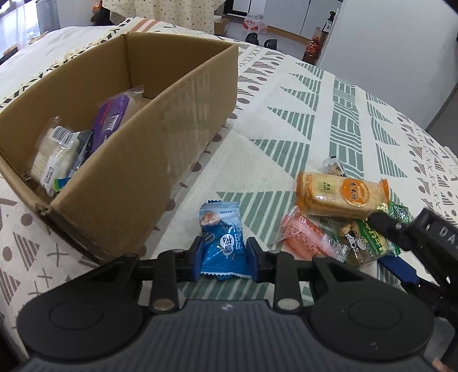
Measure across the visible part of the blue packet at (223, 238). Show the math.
True size ≈ 5.3 cm
Edge pixels: (223, 201), (225, 278)
Apparent size = √((225 - 223)² + (278 - 201)²) = 77 px
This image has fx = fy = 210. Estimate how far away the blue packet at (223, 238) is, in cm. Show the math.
Depth = focal length × true size / apparent size = 210 × 5.3 / 77 = 14.5 cm
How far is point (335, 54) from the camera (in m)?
1.06
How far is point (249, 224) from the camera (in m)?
0.17
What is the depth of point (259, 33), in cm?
183.4
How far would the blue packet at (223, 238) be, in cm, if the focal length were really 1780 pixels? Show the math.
Depth = focal length × true size / apparent size = 1780 × 5.3 / 77 = 122.5 cm
